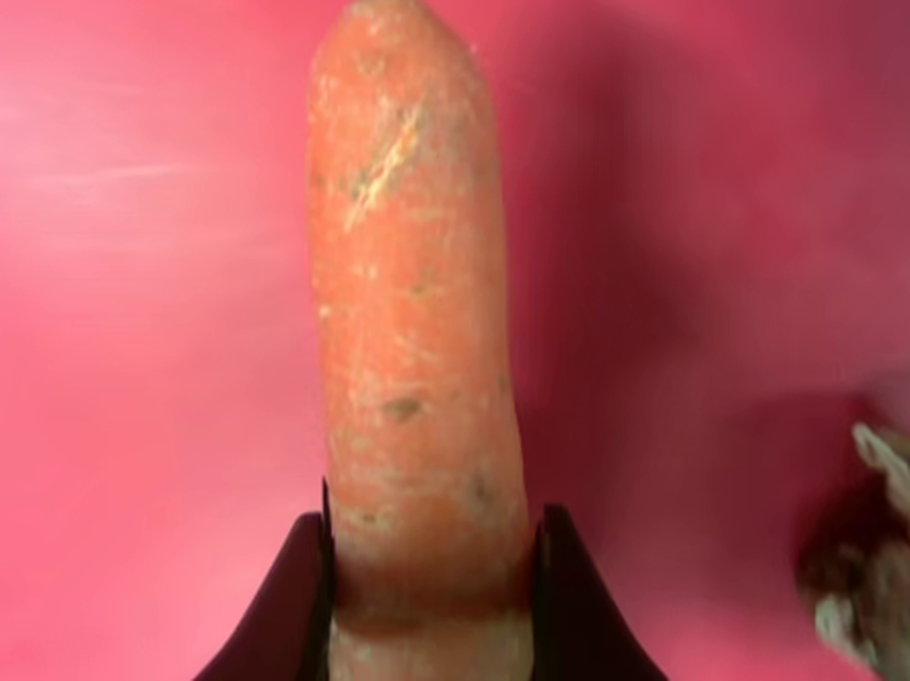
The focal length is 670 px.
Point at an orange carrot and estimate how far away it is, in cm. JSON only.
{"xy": [406, 214], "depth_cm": 7.0}
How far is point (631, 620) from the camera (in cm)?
13.0
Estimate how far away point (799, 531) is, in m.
0.121
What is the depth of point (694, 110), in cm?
10.1
